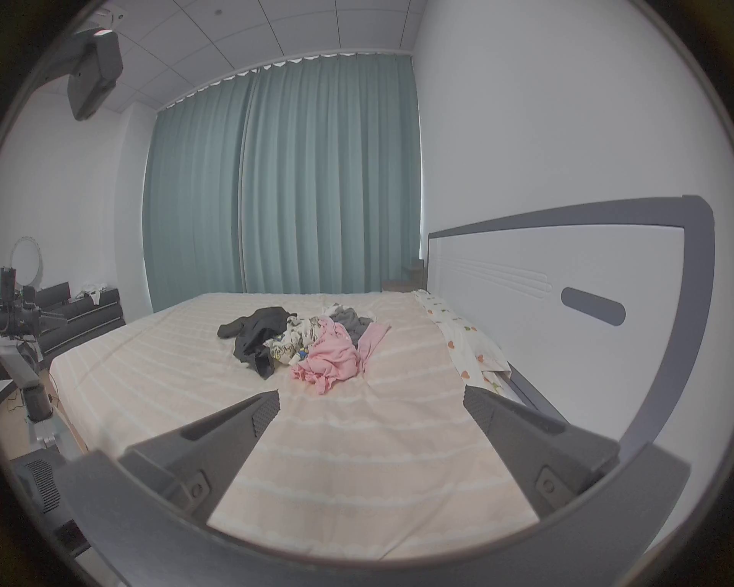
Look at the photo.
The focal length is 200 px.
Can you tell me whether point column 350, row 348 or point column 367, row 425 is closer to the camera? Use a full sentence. In the depth comparison of point column 350, row 348 and point column 367, row 425, the closer one is point column 367, row 425.
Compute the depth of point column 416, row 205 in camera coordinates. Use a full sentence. The distance from the camera to point column 416, row 205 is 164.2 cm.
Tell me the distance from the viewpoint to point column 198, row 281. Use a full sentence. The distance from the camera to point column 198, row 281 is 176.0 cm.
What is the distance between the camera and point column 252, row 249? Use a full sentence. The picture puts point column 252, row 249 at a depth of 169.4 cm.
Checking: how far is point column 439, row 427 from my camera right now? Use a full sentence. From the viewpoint of this photo, point column 439, row 427 is 34.0 cm away.
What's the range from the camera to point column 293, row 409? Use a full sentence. The depth of point column 293, row 409 is 39.5 cm.
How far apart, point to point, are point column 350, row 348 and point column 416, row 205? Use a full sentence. A straight line from point column 350, row 348 to point column 416, row 205 would be 152.7 cm long.
